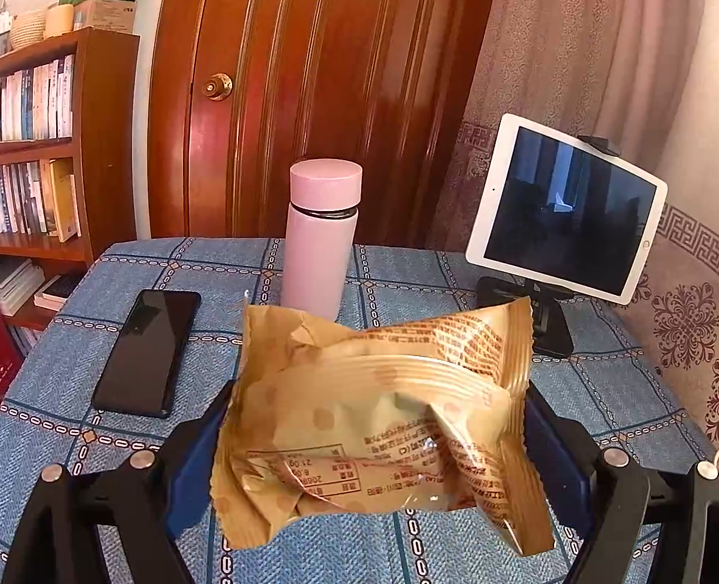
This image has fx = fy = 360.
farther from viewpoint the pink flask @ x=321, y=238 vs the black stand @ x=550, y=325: the black stand
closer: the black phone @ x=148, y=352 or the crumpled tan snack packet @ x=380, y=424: the crumpled tan snack packet
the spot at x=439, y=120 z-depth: 82.4 cm
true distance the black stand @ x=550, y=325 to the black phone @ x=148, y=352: 47.2 cm
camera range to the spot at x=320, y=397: 8.3 cm
